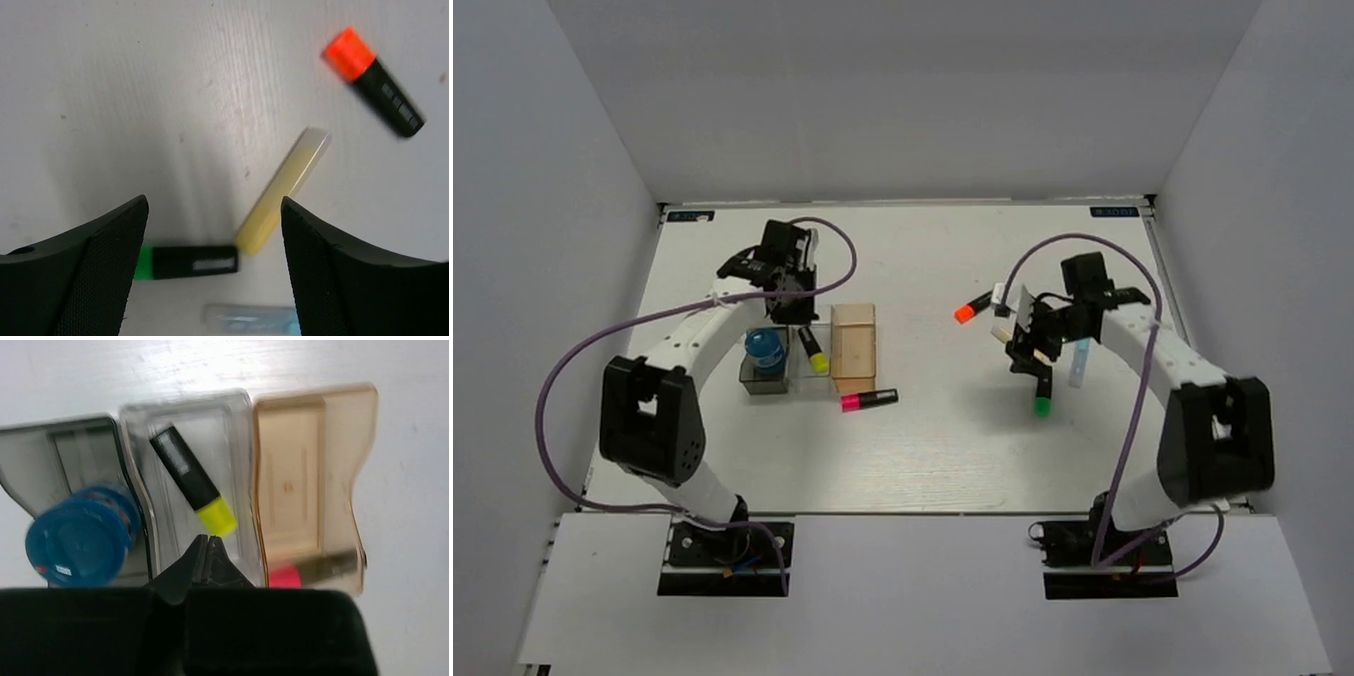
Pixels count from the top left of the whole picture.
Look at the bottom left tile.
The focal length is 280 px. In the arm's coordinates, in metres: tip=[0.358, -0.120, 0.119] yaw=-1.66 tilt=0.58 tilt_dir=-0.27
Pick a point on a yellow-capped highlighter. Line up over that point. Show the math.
Yellow-capped highlighter: at (194, 490)
Spot straight below the gripper: (201, 497)
Error right in the picture ≈ -0.005 m
Error up in the picture ≈ 0.007 m
Picture right, in the arm's axes = (cos(yaw), sin(yaw)) = (cos(-1.66), sin(-1.66)) = (-0.089, -0.996)
Picture up, in the arm's axes = (-sin(yaw), cos(yaw)) = (0.996, -0.089)
Move = error right * picture right + error up * picture up = -0.005 * (-0.089, -0.996) + 0.007 * (0.996, -0.089) = (0.007, 0.004) m
Goal = tip + move = (0.358, -0.120) + (0.007, 0.004) = (0.365, -0.116) m
Distance to move = sqrt(0.007^2 + 0.004^2) = 0.008 m
Lined up before the move (within 0.02 m)? 0.008 < 0.02, so yes
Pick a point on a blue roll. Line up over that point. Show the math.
Blue roll: at (81, 537)
Spot straight below the gripper: (201, 497)
Error right in the picture ≈ -0.082 m
Error up in the picture ≈ -0.011 m
Picture right, in the arm's axes = (cos(yaw), sin(yaw)) = (cos(-1.66), sin(-1.66)) = (-0.089, -0.996)
Picture up, in the arm's axes = (-sin(yaw), cos(yaw)) = (0.996, -0.089)
Move = error right * picture right + error up * picture up = -0.082 * (-0.089, -0.996) + (-0.011) * (0.996, -0.089) = (-0.004, 0.083) m
Goal = tip + move = (0.358, -0.120) + (-0.004, 0.083) = (0.354, -0.037) m
Distance to move = sqrt((-0.004)^2 + 0.083^2) = 0.083 m
Lined up before the move (within 0.02 m)? 0.083 >= 0.02, so no
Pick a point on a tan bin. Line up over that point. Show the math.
Tan bin: at (309, 473)
Spot straight below the gripper: (201, 497)
Error right in the picture ≈ 0.101 m
Error up in the picture ≈ 0.017 m
Picture right, in the arm's axes = (cos(yaw), sin(yaw)) = (cos(-1.66), sin(-1.66)) = (-0.089, -0.996)
Picture up, in the arm's axes = (-sin(yaw), cos(yaw)) = (0.996, -0.089)
Move = error right * picture right + error up * picture up = 0.101 * (-0.089, -0.996) + 0.017 * (0.996, -0.089) = (0.008, -0.102) m
Goal = tip + move = (0.358, -0.120) + (0.008, -0.102) = (0.366, -0.222) m
Distance to move = sqrt(0.008^2 + (-0.102)^2) = 0.102 m
Lined up before the move (within 0.02 m)? 0.102 >= 0.02, so no
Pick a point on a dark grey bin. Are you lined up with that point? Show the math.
Dark grey bin: at (39, 455)
Spot straight below the gripper: (201, 497)
Error right in the picture ≈ -0.133 m
Error up in the picture ≈ 0.036 m
Picture right, in the arm's axes = (cos(yaw), sin(yaw)) = (cos(-1.66), sin(-1.66)) = (-0.089, -0.996)
Picture up, in the arm's axes = (-sin(yaw), cos(yaw)) = (0.996, -0.089)
Move = error right * picture right + error up * picture up = -0.133 * (-0.089, -0.996) + 0.036 * (0.996, -0.089) = (0.048, 0.129) m
Goal = tip + move = (0.358, -0.120) + (0.048, 0.129) = (0.406, 0.009) m
Distance to move = sqrt(0.048^2 + 0.129^2) = 0.138 m
Lined up (within 0.02 m)? 0.138 >= 0.02, so no
